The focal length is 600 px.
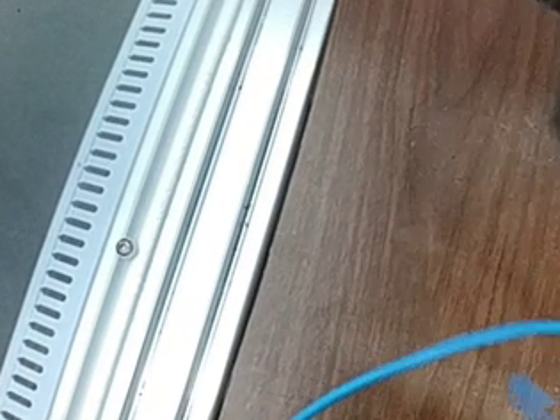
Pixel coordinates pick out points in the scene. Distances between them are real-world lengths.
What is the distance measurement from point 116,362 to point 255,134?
14.8 cm

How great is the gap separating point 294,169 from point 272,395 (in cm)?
12.1

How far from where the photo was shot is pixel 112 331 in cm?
31.7

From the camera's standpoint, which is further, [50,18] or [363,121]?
[50,18]

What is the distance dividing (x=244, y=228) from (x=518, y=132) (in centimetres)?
15.9

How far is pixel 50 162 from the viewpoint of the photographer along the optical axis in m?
0.353

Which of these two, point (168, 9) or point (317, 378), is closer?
point (317, 378)

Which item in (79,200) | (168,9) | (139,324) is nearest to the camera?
(139,324)

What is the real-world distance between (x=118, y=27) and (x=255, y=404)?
25.0 centimetres

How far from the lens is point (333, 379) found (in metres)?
0.293

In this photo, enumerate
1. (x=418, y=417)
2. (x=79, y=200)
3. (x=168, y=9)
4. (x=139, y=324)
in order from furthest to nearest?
(x=168, y=9) → (x=79, y=200) → (x=139, y=324) → (x=418, y=417)

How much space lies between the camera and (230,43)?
14.04 inches

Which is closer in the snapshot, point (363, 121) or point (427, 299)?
point (427, 299)

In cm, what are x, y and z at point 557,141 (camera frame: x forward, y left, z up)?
(30.7, -15.3, 3.5)

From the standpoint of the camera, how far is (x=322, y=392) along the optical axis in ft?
0.959

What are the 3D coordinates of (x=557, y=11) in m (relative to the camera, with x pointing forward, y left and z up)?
(0.329, -0.171, 0.117)

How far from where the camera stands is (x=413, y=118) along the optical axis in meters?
0.325

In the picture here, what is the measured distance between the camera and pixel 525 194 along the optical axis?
303 millimetres

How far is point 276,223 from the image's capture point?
322mm

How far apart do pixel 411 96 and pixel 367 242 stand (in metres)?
0.087

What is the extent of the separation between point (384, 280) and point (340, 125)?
0.089m

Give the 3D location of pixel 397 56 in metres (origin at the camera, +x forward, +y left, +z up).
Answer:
(0.337, -0.069, 0.088)

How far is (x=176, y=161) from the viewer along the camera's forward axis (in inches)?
13.37
